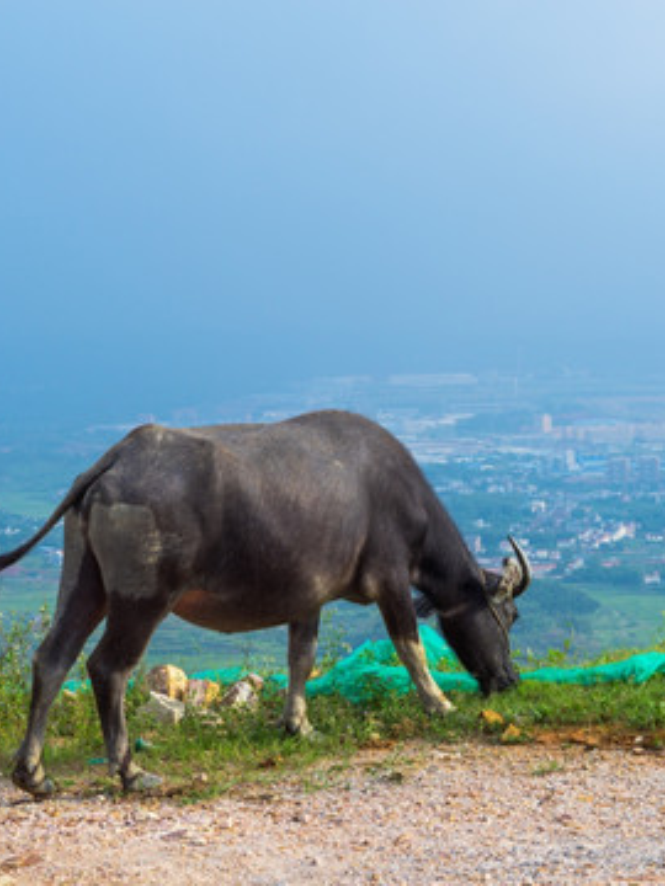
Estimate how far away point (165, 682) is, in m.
9.898
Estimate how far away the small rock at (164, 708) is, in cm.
857.4
